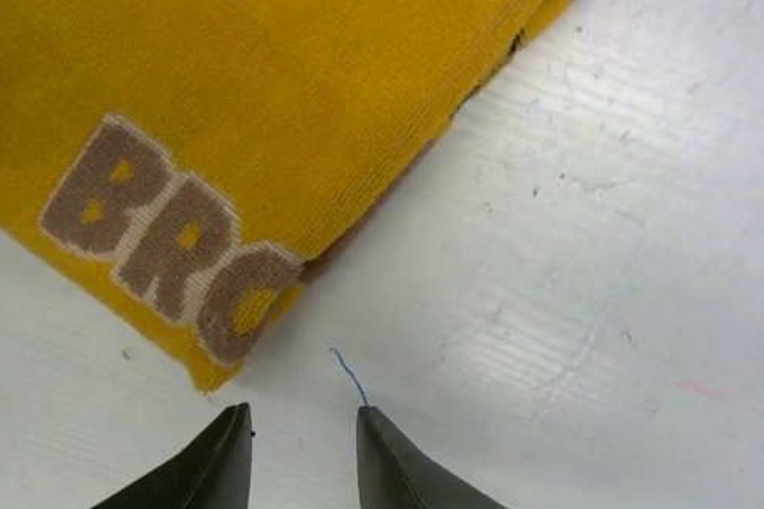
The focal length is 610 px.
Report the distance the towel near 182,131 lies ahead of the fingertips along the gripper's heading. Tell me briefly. The approach depth from the fingertips to the towel near 182,131 is about 6.0 centimetres.
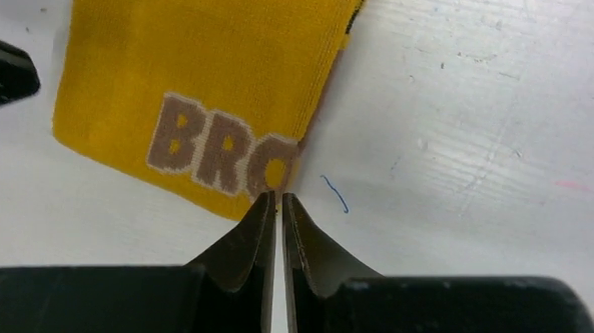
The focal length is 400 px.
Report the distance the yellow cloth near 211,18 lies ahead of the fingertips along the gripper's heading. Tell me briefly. The approach depth from the fingertips to the yellow cloth near 211,18 is about 7.7 centimetres.
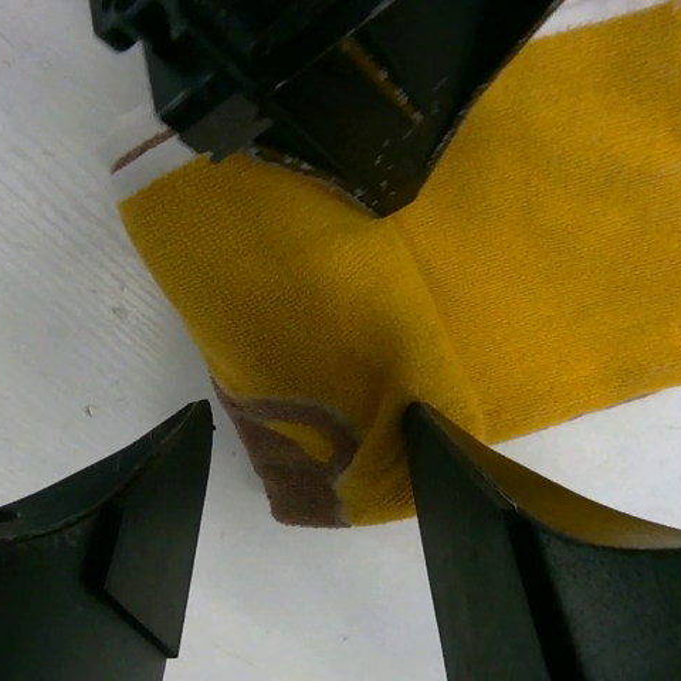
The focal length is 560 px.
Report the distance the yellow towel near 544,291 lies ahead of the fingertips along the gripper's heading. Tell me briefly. The approach depth from the fingertips to the yellow towel near 544,291 is about 4.3 centimetres.
